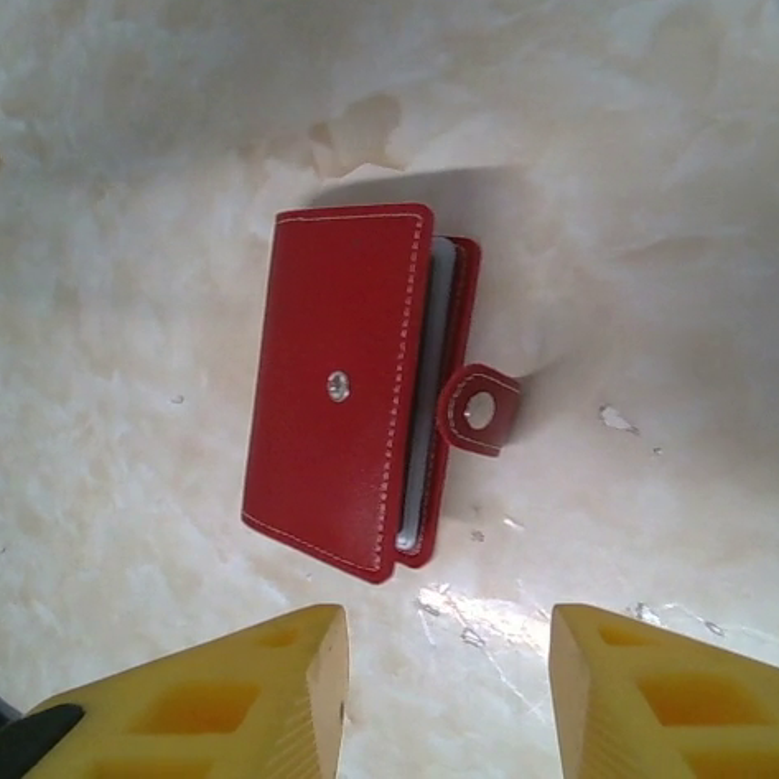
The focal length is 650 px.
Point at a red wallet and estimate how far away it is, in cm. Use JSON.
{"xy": [366, 396], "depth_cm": 18.0}
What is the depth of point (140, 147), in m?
0.279
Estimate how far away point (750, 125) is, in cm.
15.9
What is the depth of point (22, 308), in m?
0.327
